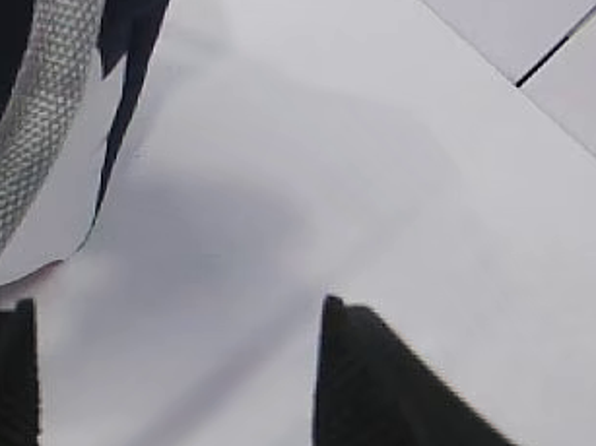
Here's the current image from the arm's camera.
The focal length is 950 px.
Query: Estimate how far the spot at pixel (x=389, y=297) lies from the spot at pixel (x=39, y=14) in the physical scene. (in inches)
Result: roughly 10.9in
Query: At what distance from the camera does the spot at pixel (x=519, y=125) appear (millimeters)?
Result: roughly 559mm
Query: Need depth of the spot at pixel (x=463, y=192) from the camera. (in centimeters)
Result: roughly 50.8cm
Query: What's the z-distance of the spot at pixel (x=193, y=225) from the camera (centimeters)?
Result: roughly 41.7cm
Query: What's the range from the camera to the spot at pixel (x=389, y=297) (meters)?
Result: roughly 0.447m
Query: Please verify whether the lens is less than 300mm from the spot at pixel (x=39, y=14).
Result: yes
